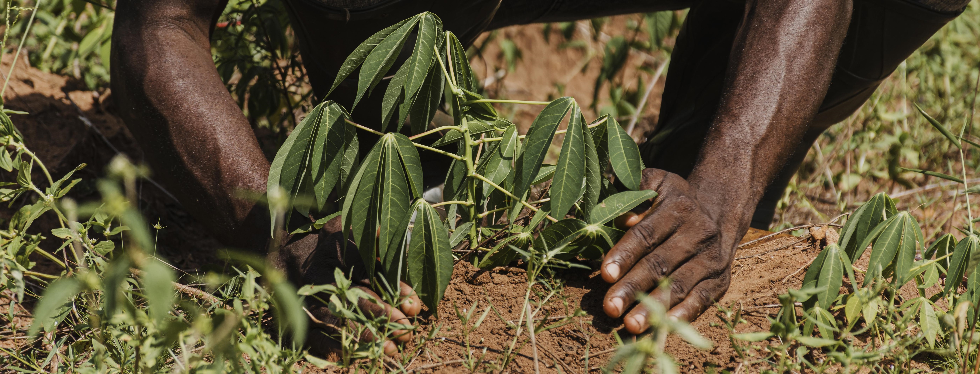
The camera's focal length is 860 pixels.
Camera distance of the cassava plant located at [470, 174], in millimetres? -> 991 mm.
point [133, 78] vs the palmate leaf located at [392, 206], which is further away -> Point [133, 78].
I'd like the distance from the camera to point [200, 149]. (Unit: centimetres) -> 107.3 cm.
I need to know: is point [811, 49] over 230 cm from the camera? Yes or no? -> No.
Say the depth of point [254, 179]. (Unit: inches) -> 41.6 in.
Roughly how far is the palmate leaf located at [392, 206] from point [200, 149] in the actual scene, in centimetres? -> 31.3 cm.
